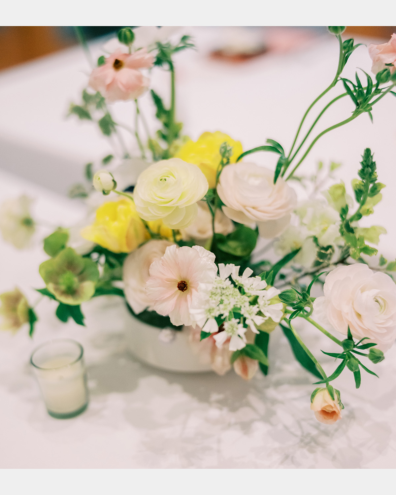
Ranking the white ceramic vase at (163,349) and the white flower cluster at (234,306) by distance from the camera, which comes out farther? The white ceramic vase.
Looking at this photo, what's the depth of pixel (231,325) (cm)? About 53.9 cm.
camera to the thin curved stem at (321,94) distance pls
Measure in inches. About 23.6 in.
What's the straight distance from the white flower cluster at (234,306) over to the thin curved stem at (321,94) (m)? About 0.206 m.
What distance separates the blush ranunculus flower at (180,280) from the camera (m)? About 0.566 m.
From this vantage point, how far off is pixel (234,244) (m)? About 0.653 m.
